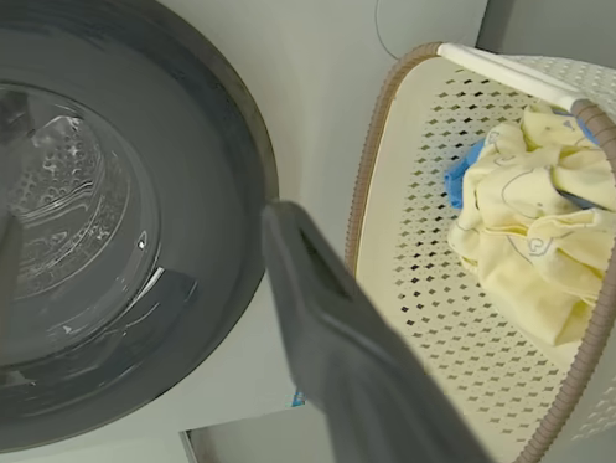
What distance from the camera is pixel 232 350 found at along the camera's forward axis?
2.228 feet

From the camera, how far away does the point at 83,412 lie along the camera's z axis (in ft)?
1.970

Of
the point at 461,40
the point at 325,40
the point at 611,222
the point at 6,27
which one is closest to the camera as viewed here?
the point at 6,27

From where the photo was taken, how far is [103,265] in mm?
586

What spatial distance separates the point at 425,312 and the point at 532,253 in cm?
17.8

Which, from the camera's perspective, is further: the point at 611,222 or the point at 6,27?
the point at 611,222

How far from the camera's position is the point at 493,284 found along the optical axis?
51.9 centimetres

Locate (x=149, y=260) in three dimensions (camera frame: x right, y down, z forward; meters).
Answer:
(-0.148, 0.030, 0.583)

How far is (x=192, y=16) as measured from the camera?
17.78 inches

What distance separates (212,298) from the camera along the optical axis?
0.584m

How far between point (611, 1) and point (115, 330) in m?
0.495

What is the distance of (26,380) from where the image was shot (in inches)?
22.59

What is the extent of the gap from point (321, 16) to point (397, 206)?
19.2cm

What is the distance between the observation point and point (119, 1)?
1.242 feet

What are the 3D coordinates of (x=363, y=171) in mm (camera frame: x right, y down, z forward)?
(47, -52, 573)

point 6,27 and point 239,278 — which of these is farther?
point 239,278

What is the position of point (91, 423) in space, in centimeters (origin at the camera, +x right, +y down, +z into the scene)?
(-21.3, 19.3, 61.3)

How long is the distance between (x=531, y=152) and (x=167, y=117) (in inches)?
11.43

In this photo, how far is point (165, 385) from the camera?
24.58 inches

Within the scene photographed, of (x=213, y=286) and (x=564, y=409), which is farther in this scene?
(x=213, y=286)

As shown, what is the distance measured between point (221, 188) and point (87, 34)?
0.572ft

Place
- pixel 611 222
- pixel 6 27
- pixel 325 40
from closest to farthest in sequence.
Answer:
pixel 6 27 < pixel 611 222 < pixel 325 40

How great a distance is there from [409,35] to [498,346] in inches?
11.19
